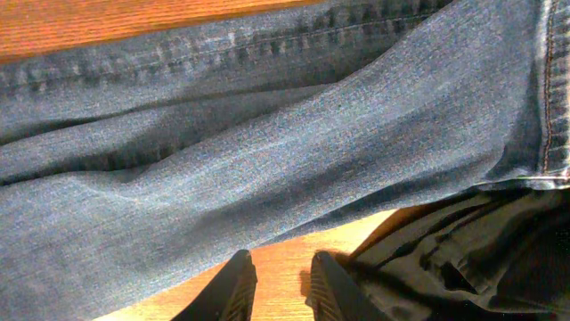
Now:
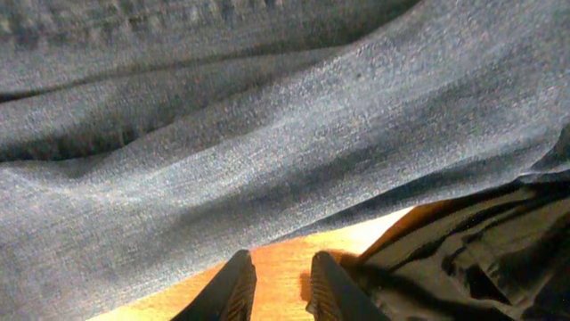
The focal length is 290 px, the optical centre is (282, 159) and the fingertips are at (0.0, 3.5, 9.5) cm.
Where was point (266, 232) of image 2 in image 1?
[272, 229]
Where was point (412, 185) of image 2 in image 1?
[389, 190]
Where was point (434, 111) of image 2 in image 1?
[402, 132]
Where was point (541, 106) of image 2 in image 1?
[481, 128]
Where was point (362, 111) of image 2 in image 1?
[346, 133]
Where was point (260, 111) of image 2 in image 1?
[269, 131]
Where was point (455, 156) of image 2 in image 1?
[419, 166]
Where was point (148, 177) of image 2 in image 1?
[179, 184]
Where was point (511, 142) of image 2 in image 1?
[466, 157]
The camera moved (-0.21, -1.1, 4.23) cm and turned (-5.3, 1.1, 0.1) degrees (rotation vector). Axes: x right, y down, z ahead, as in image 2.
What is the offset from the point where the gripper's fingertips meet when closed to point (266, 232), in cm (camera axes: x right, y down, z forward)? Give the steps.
Same point in image 1: (272, 229)
Lens distortion: small
With the camera's turn undone = (272, 229) rotated by (5.3, -1.1, -0.1) degrees = (267, 201)
Shift in y = 201 - 232 = -31 px
Pixels from centre = 201 - 159 = 42 px
Depth = (focal length * move down - pixels from centre * move ahead) / shift = (290 * (-1.1) - 42 * 4.23) / (-31) = (-319 - 177.66) / (-31) = -496.66 / (-31) = 16.0 cm
Right of the camera = (x - centre x) * depth / focal length = (266 - 282) * 16.0 / 290 = -0.9 cm
Down from the camera = (y - centre y) * depth / focal length = (232 - 159) * 16.0 / 290 = 4.0 cm
From the fingertips = (right, down, depth) - fingertips = (-0.9, 4.0, 16.0) - (0.0, 3.5, 9.5) = (-0.9, 0.5, 6.5) cm
Would closing now pinch that exact spot? no
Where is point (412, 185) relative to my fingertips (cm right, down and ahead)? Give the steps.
Same point in image 1: (389, 190)
Lens distortion: small
With the camera's turn undone = (389, 190) rotated by (5.3, -1.1, -0.1) degrees = (382, 163)
Shift in x = 382 - 412 = -30 px
Pixels from centre = 382 - 282 = 100 px
Depth = (focal length * move right - pixels from centre * move ahead) / shift = (290 * (-0.21) - 100 * 4.23) / (-30) = (-60.9 - 423) / (-30) = -483.9 / (-30) = 16.1 cm
Right of the camera = (x - centre x) * depth / focal length = (412 - 282) * 16.1 / 290 = 7.2 cm
Down from the camera = (y - centre y) * depth / focal length = (185 - 159) * 16.1 / 290 = 1.4 cm
From the fingertips = (right, down, depth) - fingertips = (7.2, 1.4, 16.1) - (0.0, 3.5, 9.5) = (7.2, -2.1, 6.6) cm
Would closing now pinch that exact spot? no
